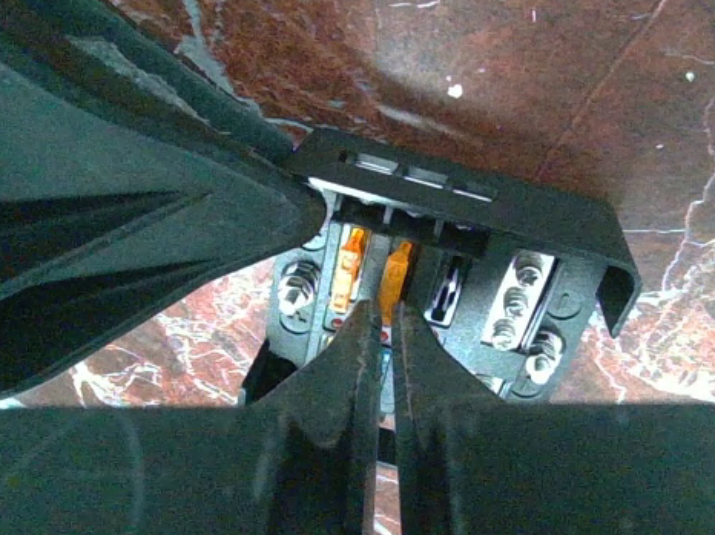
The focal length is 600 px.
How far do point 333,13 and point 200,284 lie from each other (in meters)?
0.072

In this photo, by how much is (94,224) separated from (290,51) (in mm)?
72

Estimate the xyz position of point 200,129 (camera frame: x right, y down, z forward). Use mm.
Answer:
(-27, -24, 105)

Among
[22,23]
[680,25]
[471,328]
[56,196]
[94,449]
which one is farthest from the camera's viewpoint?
[471,328]

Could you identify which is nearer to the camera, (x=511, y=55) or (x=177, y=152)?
(x=177, y=152)

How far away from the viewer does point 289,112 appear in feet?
0.523

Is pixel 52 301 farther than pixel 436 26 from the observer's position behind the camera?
No

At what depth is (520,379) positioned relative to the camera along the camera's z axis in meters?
0.161

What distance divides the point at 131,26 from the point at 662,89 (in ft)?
0.383

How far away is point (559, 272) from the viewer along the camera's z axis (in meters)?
0.143

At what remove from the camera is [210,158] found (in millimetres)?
105

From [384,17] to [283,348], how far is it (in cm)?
9.5

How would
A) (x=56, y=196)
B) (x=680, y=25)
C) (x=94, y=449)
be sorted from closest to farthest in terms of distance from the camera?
(x=94, y=449) → (x=56, y=196) → (x=680, y=25)

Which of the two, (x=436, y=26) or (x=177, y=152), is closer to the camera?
(x=177, y=152)

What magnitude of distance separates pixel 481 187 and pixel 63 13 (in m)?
0.094

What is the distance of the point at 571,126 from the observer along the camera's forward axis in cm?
14.5

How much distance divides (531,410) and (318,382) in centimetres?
6.1

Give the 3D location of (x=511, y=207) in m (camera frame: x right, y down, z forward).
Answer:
(0.037, -0.014, 0.142)

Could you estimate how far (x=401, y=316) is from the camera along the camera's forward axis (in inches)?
5.09

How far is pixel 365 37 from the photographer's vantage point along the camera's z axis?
0.474ft

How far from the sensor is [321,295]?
0.525 feet

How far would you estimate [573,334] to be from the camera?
0.516 feet

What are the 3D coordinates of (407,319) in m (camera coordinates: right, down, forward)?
(0.010, 0.011, 0.125)
